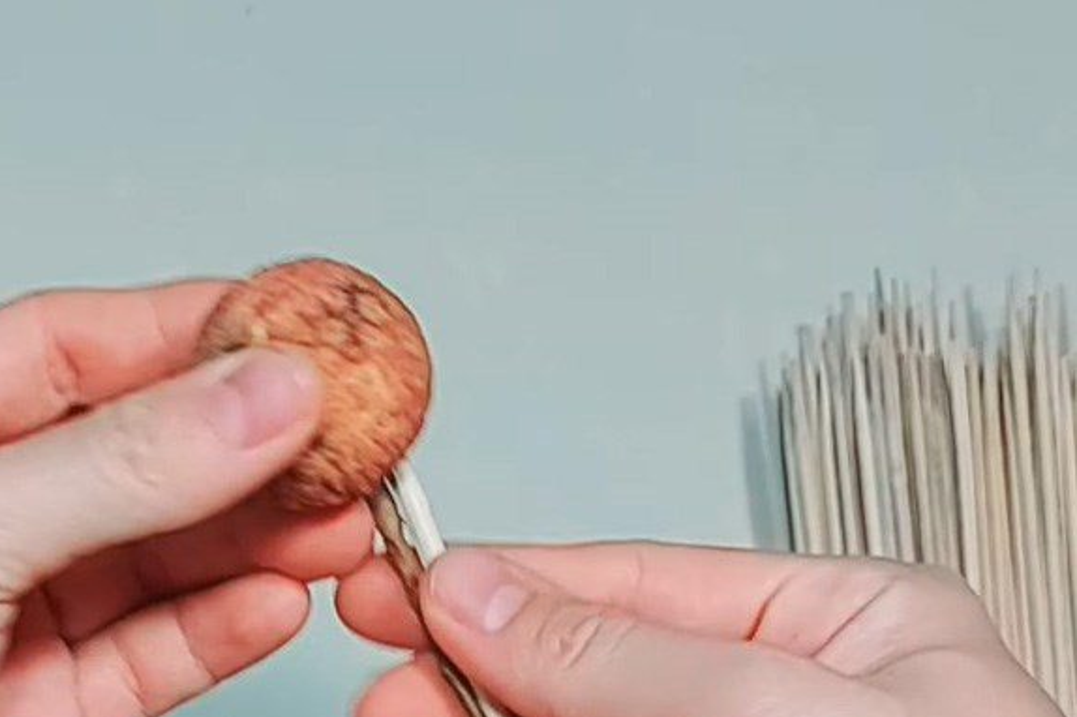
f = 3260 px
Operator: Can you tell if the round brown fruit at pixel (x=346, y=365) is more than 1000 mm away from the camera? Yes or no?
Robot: No.
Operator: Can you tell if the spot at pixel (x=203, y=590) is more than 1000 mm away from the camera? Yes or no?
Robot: No.
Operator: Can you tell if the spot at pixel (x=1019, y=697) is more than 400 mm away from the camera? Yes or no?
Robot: Yes.
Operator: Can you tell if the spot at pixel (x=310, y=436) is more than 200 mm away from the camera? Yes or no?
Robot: Yes.
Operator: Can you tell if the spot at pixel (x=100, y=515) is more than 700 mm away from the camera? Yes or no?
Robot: No.
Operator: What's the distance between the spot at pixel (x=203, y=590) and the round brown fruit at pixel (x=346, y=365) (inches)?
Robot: 3.1 in or so.
